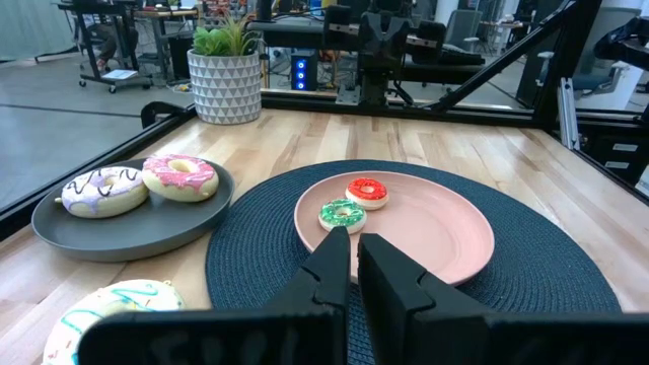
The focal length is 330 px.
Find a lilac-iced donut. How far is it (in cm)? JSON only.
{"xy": [104, 192], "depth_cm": 35.9}
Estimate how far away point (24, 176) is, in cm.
214.6
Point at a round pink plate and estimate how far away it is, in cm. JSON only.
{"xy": [429, 221], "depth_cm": 37.0}
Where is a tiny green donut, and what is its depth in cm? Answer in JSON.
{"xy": [341, 212], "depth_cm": 35.7}
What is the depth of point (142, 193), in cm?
39.0
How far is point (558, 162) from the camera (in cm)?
57.4
